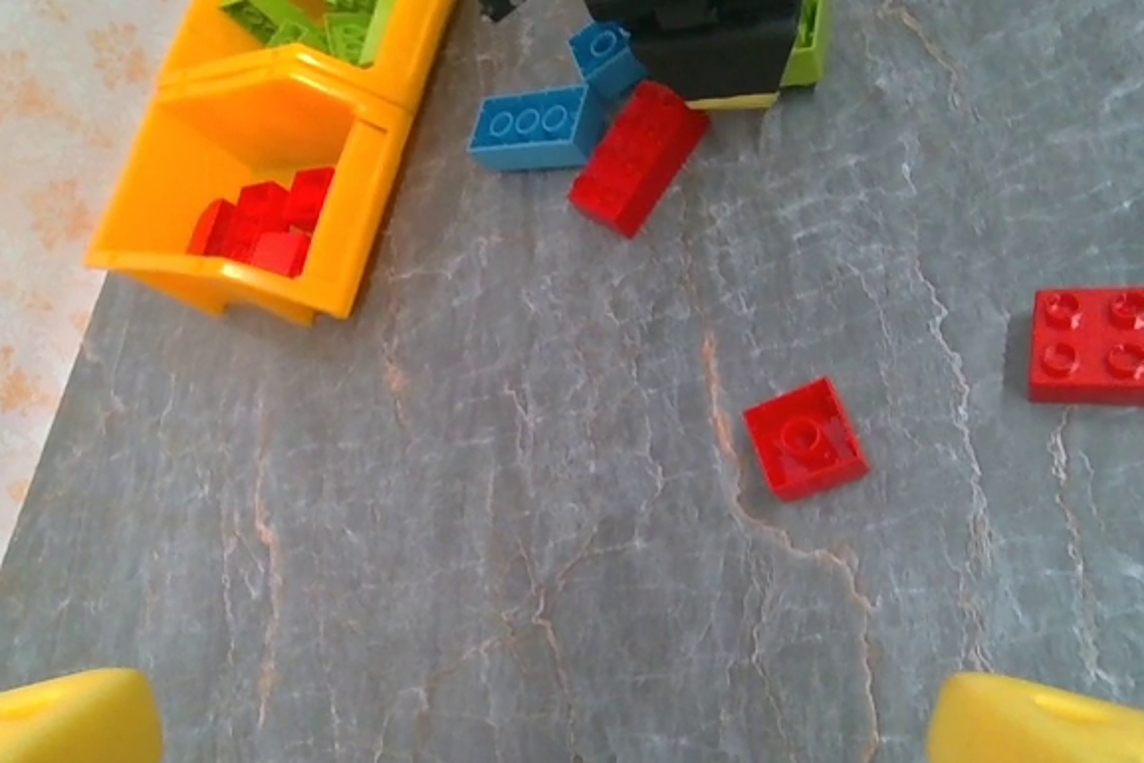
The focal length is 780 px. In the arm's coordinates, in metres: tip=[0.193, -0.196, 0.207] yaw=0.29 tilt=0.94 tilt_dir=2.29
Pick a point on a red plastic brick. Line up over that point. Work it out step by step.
Red plastic brick: at (1103, 341)
Where the gripper would land: (851, 711)
Offset right in the image ≈ 0.090 m
Offset up in the image ≈ 0.103 m
Image right, in the arm's axes = (cos(yaw), sin(yaw)) = (cos(0.29), sin(0.29)) = (0.958, 0.286)
Image up, in the arm's axes = (-sin(yaw), cos(yaw)) = (-0.286, 0.958)
Move = offset right × image right + offset up × image up = 0.090 × (0.958, 0.286) + 0.103 × (-0.286, 0.958) = (0.057, 0.124) m
Goal = tip + move = (0.193, -0.196) + (0.057, 0.124) = (0.250, -0.072) m
Distance to move = √(0.057² + 0.124²) = 0.136 m
Lined up before moving (within 0.02 m)? 0.136 ≥ 0.02, so no
